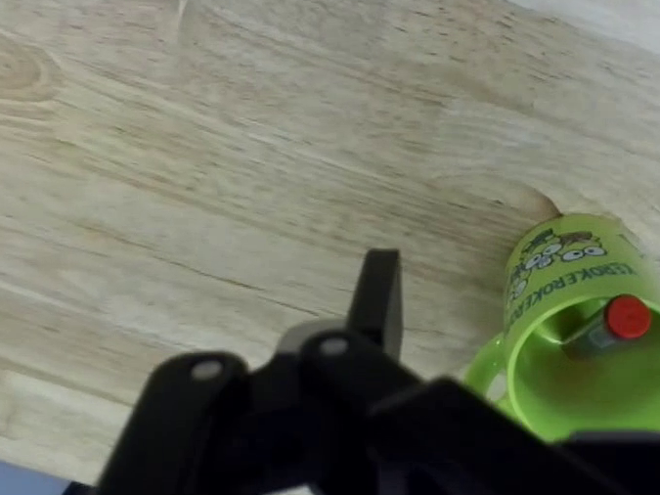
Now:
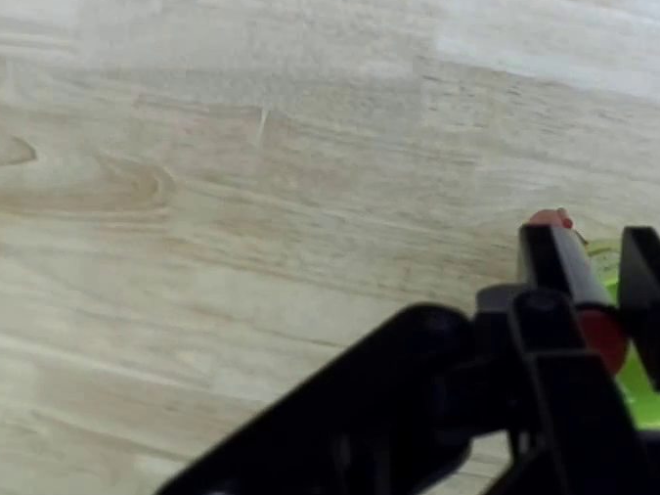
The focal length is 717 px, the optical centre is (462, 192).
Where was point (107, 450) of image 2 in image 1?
out of view
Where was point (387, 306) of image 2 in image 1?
[318, 254]
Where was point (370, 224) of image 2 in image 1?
[306, 158]
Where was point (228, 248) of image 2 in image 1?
[128, 162]
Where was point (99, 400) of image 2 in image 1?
out of view
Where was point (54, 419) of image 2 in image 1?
out of view
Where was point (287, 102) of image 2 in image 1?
out of view
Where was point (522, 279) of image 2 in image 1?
on the gripper
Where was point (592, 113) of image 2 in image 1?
[596, 66]
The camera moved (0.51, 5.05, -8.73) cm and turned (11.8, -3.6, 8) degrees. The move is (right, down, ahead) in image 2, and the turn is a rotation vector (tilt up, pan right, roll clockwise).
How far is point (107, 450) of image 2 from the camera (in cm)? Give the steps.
Same point in image 1: out of view, so can't triangulate
Depth ≈ 50.6 cm
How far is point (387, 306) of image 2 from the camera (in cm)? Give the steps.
Same point in image 1: (318, 254)
Lens distortion: small
Corrected for the turn = (318, 254) rotated by (-11.8, 3.6, -8) degrees = (380, 423)
Parallax in y = 423 - 306 = 117 px
Pixels from centre = 423 - 192 = 231 px
Depth = (focal length · move down - pixels from centre · move ahead) / parallax = (717 · 5.05 - 231 · (-8.73)) / 117 = (3620.85 - (-2016.63)) / 117 = 5637.48 / 117 = 48.2 cm
